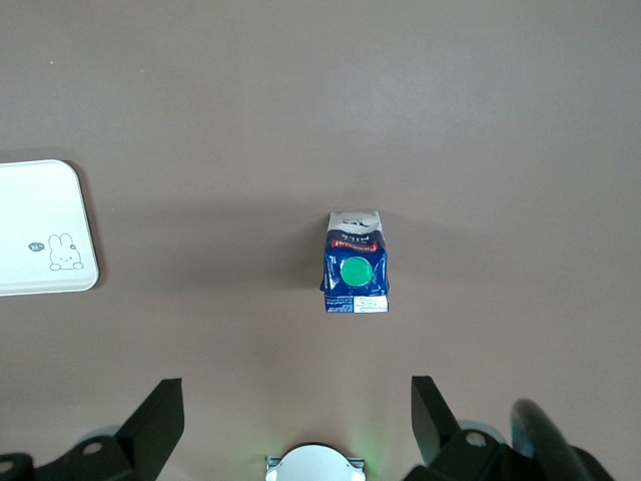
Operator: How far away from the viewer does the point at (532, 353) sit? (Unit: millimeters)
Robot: 657 millimeters
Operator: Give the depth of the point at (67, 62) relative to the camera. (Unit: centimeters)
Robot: 57.8 centimeters
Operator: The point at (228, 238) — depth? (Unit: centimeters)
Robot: 63.4 centimeters
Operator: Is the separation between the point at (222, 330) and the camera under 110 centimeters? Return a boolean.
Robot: true
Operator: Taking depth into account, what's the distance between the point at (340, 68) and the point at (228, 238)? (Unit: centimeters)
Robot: 31.4 centimeters
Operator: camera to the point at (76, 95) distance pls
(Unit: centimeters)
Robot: 58.9 centimeters
